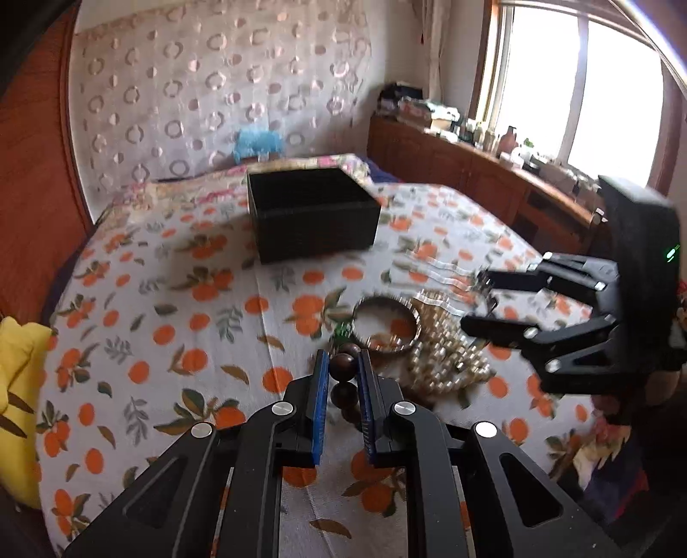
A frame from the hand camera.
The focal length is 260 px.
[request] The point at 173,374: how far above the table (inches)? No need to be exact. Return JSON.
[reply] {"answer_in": 0}
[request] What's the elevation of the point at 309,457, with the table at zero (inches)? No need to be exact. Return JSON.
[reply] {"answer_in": 4}
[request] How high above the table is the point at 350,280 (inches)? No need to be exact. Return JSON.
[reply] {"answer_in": 0}
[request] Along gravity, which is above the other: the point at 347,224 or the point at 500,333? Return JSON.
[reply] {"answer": "point at 500,333"}
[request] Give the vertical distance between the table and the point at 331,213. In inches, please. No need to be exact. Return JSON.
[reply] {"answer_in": 2}
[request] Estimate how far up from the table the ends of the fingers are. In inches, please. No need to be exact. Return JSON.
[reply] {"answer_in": 2}
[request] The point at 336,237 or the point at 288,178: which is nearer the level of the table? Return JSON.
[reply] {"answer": "point at 336,237"}
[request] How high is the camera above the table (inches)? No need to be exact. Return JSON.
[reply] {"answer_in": 7}
